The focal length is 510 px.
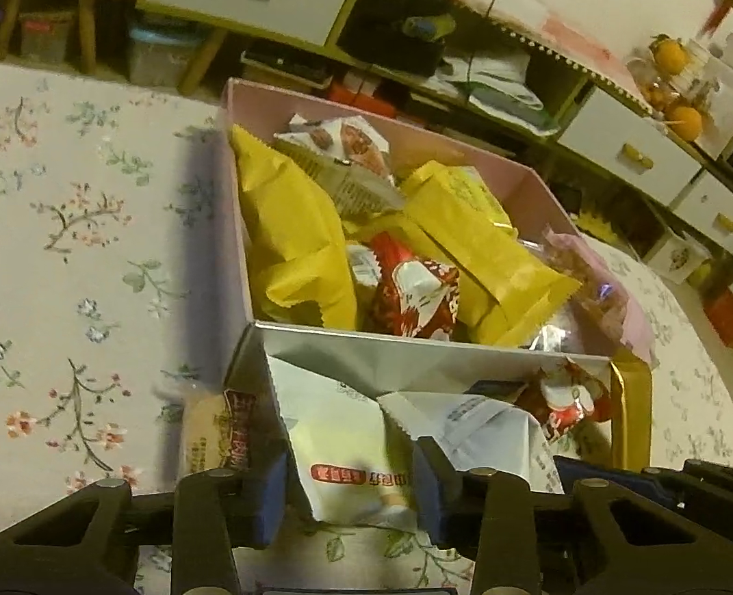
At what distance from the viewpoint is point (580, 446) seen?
0.863ft

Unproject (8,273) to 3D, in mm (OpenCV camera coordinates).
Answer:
(-160, -13, 189)

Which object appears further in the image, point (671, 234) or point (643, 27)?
point (671, 234)

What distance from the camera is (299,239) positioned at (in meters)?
0.20

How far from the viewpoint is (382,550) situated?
0.18 m

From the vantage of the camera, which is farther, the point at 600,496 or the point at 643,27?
the point at 643,27

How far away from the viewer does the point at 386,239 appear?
0.22m

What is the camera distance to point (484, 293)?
0.857ft

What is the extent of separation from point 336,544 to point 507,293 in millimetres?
154

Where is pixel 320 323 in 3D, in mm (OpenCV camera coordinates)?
(-17, 10, 191)

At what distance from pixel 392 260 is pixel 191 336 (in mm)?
92

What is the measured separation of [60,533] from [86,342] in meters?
0.13

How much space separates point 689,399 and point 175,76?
104.3 cm

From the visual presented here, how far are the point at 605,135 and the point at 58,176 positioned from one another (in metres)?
1.17

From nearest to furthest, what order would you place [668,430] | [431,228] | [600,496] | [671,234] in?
[600,496] < [431,228] < [668,430] < [671,234]

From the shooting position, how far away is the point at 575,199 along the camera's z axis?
3.630 feet

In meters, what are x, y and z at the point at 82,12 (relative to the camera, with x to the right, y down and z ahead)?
(-0.555, -0.575, 0.784)

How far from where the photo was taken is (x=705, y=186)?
1203 millimetres

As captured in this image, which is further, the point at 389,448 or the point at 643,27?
the point at 643,27

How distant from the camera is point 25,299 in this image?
0.608 ft

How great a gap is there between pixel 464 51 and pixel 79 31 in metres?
0.81

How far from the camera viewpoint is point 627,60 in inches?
48.65

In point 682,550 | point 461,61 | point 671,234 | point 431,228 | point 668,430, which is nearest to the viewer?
point 682,550
